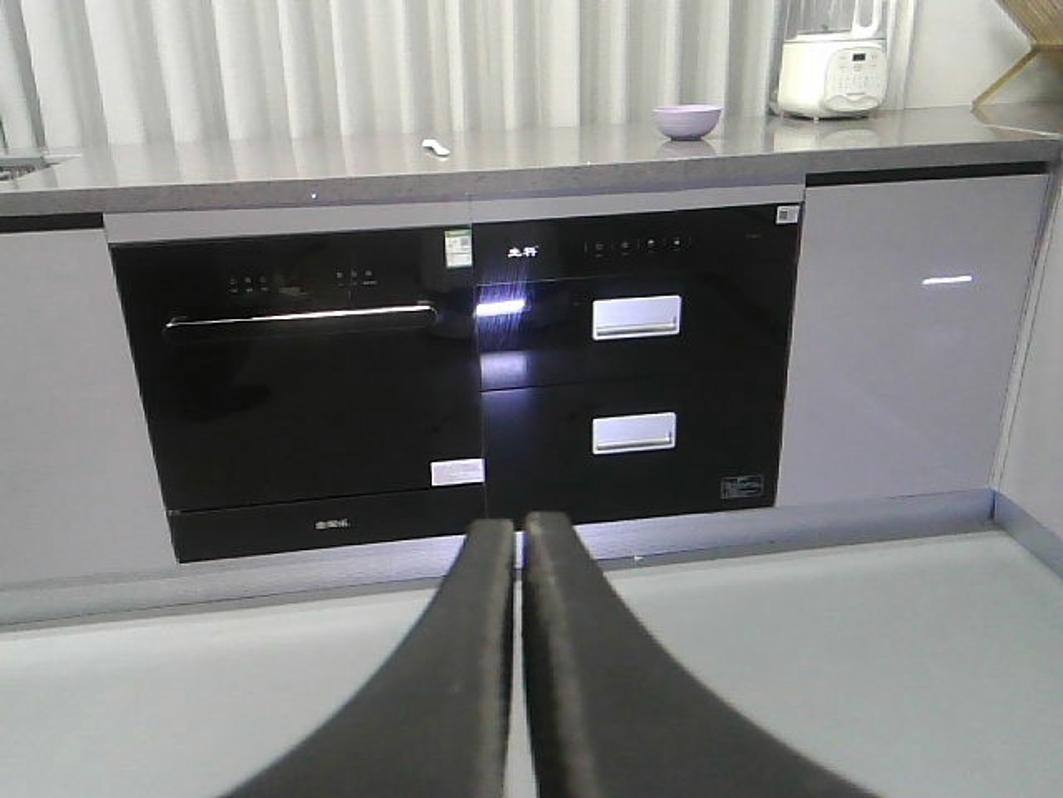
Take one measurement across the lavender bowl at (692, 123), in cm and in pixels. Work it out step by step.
Real size ≈ 11.2 cm
Edge pixels: (656, 123), (716, 123)
Size in the image = 716 - 656 = 60 px
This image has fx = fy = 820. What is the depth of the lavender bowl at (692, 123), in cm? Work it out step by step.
Distance = focal length × real size / size in the image = 820 × 11.2 / 60 = 153.1 cm
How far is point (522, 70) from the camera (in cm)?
191.2
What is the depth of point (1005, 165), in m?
1.461
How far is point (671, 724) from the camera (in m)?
0.069
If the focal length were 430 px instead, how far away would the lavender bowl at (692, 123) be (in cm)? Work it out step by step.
Distance = focal length × real size / size in the image = 430 × 11.2 / 60 = 80.3 cm
